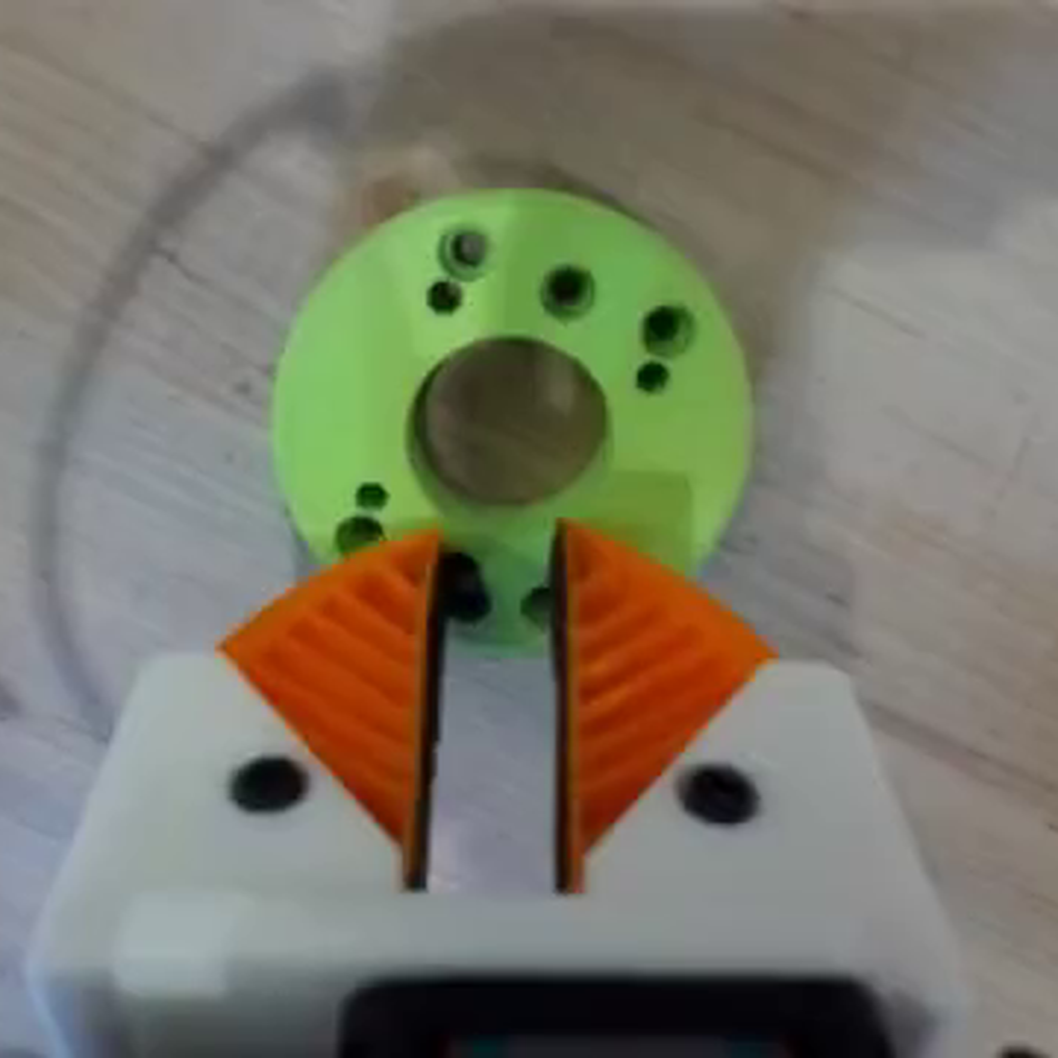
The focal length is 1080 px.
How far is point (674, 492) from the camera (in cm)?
20.7
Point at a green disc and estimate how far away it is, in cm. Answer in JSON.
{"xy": [524, 265], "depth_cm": 18.9}
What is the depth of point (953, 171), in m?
0.200
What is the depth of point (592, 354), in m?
0.193
